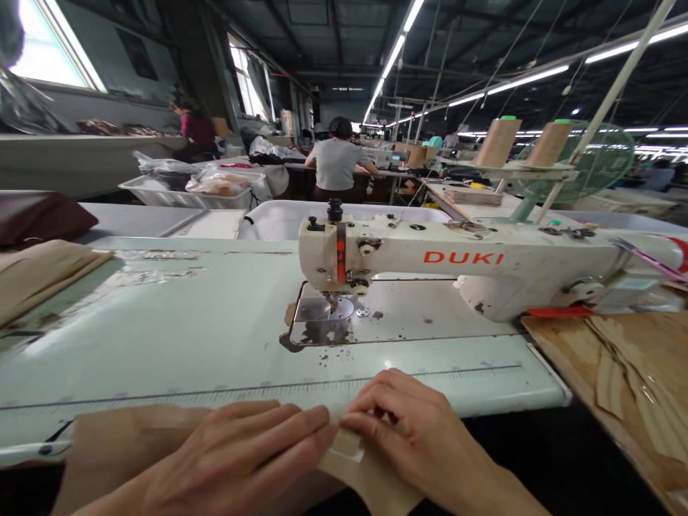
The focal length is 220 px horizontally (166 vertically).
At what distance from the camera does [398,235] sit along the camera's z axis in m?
0.26

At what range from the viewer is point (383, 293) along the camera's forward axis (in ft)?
1.46

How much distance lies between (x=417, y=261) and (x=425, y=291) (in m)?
0.22

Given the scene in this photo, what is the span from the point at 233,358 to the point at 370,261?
10.09 inches

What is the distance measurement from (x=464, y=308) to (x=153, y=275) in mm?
625

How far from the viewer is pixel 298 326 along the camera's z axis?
0.37 m

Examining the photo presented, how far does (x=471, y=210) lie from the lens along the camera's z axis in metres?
1.17

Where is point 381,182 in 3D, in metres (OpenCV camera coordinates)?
(0.376, -1.003, 2.171)

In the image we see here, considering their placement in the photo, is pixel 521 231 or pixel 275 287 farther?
pixel 275 287

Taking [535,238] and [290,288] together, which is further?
[290,288]

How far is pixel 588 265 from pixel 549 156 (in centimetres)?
34.1

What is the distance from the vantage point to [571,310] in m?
0.32

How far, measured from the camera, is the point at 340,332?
0.36 metres

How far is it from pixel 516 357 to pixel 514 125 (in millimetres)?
522

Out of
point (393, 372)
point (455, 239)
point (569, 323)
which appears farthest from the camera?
point (569, 323)

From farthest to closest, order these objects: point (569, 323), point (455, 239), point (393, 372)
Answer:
point (569, 323)
point (455, 239)
point (393, 372)

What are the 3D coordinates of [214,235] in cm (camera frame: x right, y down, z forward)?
(-39.3, -9.1, 74.8)

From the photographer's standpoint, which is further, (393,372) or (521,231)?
(521,231)

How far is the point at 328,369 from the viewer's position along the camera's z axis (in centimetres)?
30.5

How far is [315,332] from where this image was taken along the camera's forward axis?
0.36m

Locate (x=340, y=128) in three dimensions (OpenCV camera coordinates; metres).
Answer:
(-0.020, -1.207, 1.561)

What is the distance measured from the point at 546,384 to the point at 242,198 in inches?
63.12

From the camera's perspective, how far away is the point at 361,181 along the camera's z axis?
2.19 m
